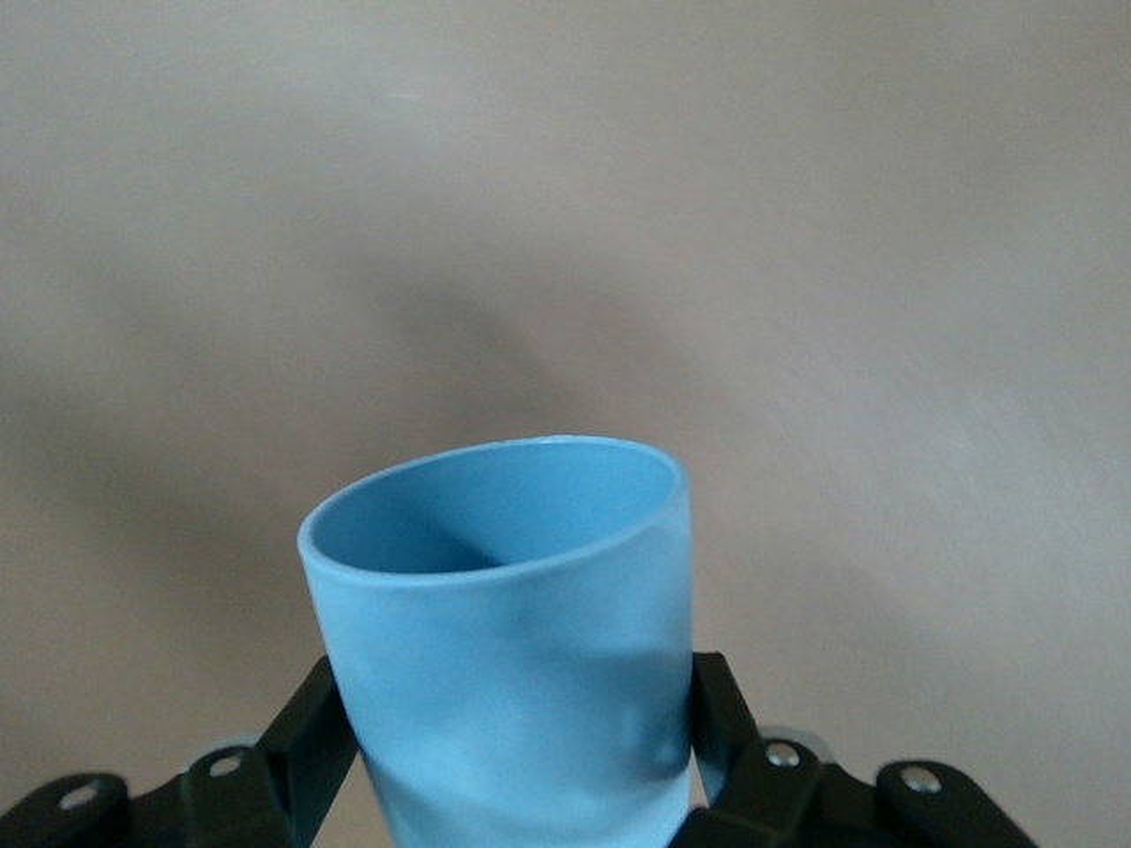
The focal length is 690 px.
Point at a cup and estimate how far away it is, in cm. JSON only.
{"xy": [500, 587], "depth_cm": 10.2}
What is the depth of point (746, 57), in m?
0.290
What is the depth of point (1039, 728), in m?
0.292
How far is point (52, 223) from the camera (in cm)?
37.0
